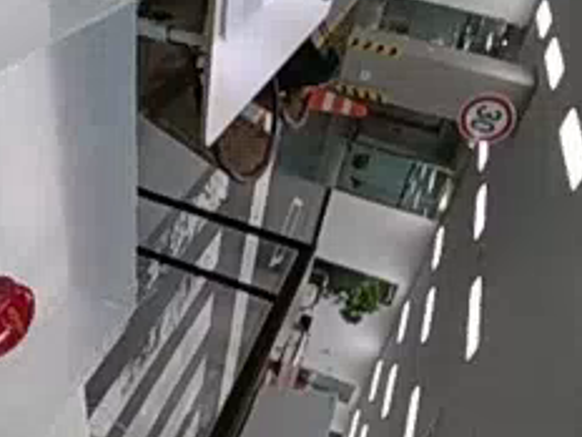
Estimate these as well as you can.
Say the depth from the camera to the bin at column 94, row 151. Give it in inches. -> 18.9
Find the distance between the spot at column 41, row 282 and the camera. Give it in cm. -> 52.6
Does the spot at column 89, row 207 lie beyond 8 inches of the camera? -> Yes.
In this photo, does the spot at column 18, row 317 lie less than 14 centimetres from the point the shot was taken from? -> No.
